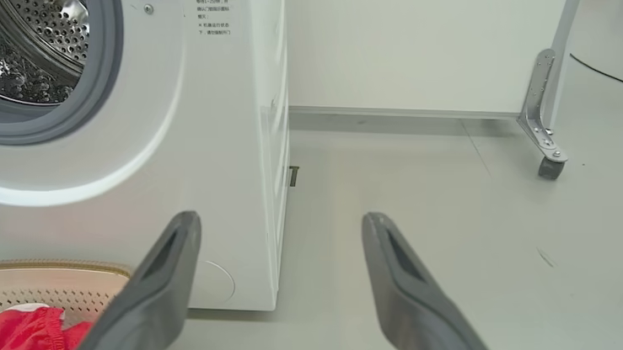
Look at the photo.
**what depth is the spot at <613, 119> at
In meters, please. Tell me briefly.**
Looks like 1.215 m.

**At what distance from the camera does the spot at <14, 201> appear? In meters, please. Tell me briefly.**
Roughly 0.457 m from the viewpoint.

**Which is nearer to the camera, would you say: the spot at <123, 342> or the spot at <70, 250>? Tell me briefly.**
The nearer one is the spot at <123, 342>.

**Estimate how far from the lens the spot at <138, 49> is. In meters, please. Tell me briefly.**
Somewhere near 0.393 m.

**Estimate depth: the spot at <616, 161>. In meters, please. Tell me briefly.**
Approximately 1.020 m.

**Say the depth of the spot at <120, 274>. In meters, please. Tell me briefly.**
Roughly 0.478 m from the viewpoint.

